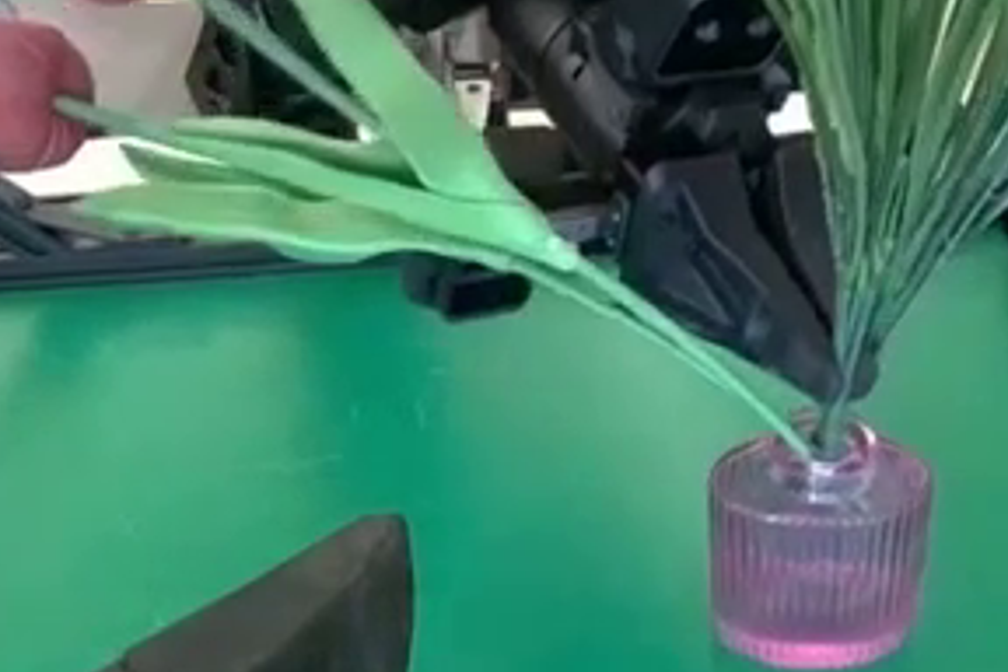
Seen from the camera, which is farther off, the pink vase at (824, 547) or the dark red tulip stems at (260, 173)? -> It's the pink vase.
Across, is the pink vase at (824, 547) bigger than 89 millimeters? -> No.
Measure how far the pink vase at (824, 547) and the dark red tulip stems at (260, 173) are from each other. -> Best guess: 19.2 centimeters.
